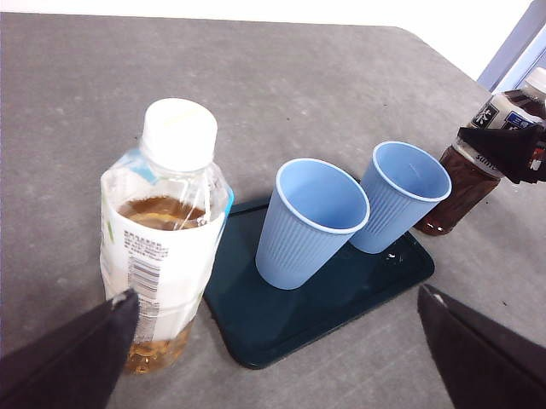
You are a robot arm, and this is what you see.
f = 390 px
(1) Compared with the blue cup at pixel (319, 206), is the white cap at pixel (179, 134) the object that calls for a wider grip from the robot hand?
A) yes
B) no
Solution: B)
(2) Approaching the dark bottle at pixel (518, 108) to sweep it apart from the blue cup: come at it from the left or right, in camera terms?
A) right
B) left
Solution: B)
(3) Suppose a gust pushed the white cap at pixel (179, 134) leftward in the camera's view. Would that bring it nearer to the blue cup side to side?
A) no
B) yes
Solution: A)
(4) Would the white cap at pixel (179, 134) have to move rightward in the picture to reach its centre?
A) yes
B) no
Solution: A)
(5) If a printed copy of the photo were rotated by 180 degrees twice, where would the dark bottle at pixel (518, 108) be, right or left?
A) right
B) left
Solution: A)
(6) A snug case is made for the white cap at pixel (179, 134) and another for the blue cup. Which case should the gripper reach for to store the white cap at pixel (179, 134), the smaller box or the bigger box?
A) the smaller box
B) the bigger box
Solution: A)
